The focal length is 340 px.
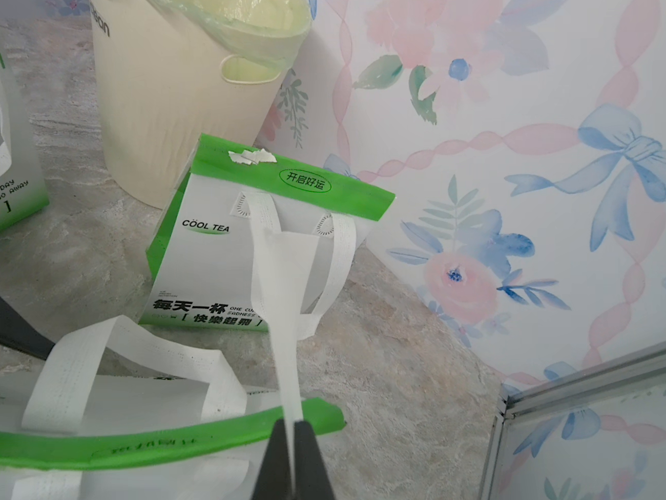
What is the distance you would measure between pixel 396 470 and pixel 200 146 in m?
0.480

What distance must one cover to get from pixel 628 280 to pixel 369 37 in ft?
1.718

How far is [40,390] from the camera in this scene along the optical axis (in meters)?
0.170

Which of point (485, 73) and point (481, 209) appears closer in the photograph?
point (485, 73)

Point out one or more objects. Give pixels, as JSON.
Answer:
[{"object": "receipt", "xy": [286, 316]}]

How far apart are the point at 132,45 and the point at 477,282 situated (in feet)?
2.070

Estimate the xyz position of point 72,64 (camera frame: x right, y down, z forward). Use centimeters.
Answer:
(-48.4, -32.1, 58.9)

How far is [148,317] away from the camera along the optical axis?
1.292 feet

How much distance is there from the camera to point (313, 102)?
2.183ft

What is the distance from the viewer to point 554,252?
57.6cm

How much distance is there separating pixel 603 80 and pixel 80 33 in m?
0.890

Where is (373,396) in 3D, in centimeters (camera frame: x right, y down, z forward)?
(5.9, 21.0, 54.6)

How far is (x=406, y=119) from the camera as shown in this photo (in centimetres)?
59.6

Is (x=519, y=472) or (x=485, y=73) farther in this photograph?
(x=519, y=472)

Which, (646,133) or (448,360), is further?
(448,360)

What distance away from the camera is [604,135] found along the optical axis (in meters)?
0.483

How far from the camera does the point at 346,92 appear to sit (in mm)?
626

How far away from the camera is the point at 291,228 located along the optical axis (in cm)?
33.3
